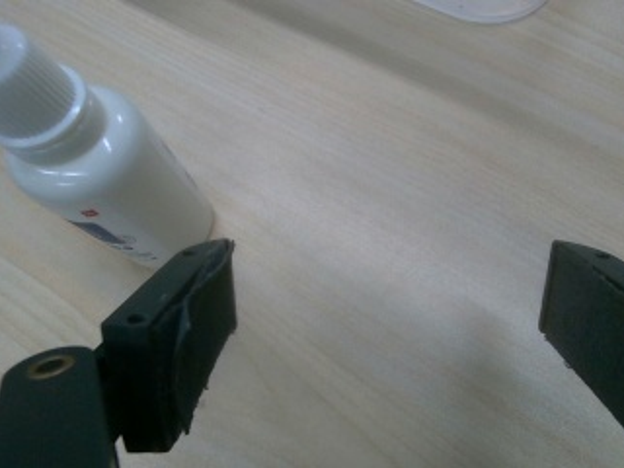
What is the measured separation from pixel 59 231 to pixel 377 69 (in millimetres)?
123

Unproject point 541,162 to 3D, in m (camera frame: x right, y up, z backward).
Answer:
(0.075, 0.023, -0.132)

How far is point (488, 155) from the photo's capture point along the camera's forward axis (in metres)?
0.136

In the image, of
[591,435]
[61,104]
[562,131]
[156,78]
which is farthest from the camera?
[156,78]

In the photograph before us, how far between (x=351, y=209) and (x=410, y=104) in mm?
45

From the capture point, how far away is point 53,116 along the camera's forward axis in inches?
3.09

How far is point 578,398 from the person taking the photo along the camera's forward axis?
4.22 inches

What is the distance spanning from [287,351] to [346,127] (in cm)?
7.7

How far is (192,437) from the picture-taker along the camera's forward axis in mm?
119

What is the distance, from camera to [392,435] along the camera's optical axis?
111 millimetres

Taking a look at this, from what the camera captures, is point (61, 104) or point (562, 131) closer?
point (61, 104)

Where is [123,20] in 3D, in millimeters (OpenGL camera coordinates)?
(-77, 88, -181)

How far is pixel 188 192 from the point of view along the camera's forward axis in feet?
0.381

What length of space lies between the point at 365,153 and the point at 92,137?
0.084 m

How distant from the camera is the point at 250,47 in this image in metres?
0.166

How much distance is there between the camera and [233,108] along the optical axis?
0.514 feet

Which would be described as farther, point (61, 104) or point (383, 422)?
point (383, 422)

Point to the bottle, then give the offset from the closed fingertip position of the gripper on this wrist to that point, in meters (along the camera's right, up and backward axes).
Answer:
(90, 162), offset (-0.062, 0.020, 0.025)
